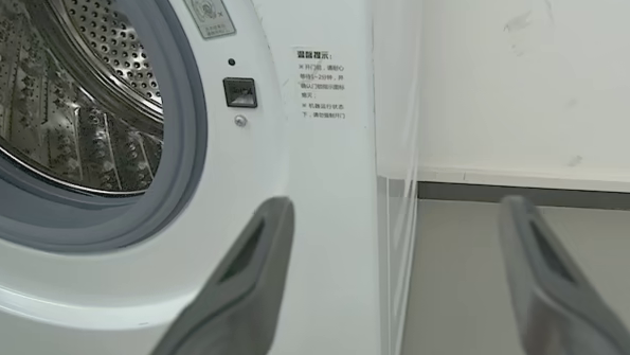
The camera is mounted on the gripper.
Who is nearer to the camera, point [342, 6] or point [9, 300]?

point [342, 6]

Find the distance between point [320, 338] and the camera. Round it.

about 0.48 m

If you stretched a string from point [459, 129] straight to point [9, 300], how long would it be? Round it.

about 0.74 m

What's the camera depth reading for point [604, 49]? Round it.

about 0.83 m

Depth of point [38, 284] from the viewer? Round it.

about 0.56 m

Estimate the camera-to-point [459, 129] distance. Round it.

about 0.98 m

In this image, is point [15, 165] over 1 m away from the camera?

no

